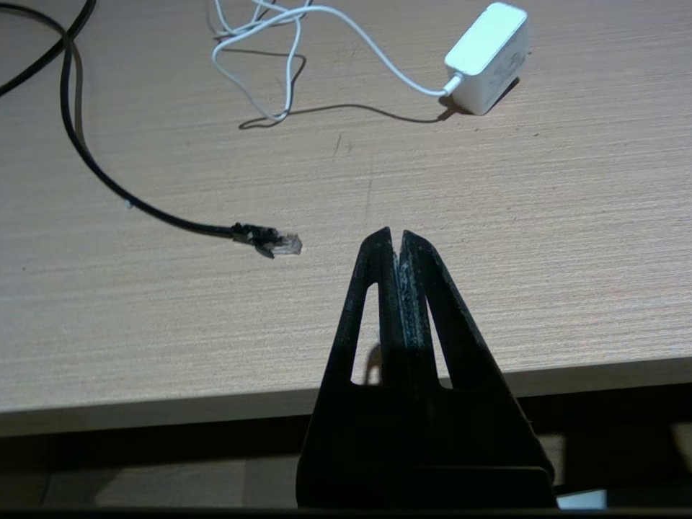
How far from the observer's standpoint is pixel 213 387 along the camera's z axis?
228 millimetres

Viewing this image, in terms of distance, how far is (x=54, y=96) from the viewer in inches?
15.73

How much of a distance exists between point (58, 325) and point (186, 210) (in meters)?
0.098

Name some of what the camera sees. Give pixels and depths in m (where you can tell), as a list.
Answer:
- adapter (486, 57): 0.283 m
- clear plug (275, 241)

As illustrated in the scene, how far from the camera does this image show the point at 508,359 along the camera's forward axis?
219mm

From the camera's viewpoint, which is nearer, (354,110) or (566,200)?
(566,200)

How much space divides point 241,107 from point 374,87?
10.4cm

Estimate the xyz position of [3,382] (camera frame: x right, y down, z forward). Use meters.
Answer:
(-0.178, 0.064, 0.243)

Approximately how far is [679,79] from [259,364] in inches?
13.43

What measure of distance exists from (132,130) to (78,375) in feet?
0.653

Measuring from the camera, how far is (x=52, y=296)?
272mm

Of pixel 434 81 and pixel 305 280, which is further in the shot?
pixel 434 81

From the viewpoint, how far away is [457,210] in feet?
0.914

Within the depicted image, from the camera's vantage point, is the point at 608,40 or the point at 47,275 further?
the point at 608,40

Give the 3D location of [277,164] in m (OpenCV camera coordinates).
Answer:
(-0.047, -0.064, 0.320)

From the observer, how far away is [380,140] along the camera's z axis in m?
0.322

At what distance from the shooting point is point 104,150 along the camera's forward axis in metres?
0.349

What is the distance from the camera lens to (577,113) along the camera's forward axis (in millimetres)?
316
